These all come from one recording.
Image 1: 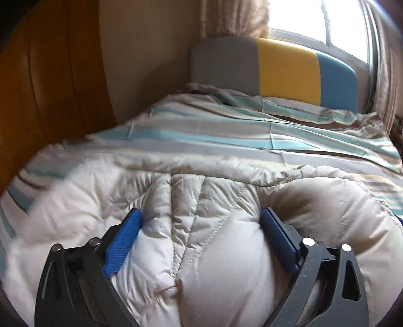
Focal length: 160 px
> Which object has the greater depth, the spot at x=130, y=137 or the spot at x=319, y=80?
the spot at x=319, y=80
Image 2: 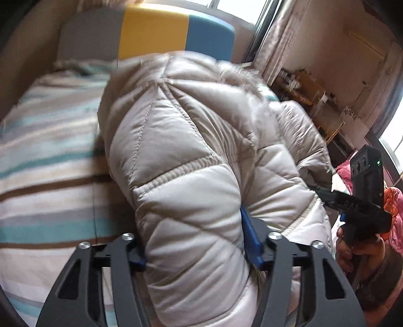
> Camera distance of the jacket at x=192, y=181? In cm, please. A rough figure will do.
approximately 8 cm
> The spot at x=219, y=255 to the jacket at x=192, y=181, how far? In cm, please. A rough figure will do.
approximately 4 cm
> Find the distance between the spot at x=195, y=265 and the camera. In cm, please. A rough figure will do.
approximately 7 cm
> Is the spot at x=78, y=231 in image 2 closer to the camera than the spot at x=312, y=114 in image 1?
yes
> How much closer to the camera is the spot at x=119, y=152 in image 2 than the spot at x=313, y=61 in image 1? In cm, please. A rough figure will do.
45 cm
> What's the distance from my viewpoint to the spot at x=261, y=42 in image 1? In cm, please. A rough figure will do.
approximately 58 cm
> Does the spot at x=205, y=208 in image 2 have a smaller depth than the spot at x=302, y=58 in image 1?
yes
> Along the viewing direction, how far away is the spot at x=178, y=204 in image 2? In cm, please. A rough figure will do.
approximately 7 cm
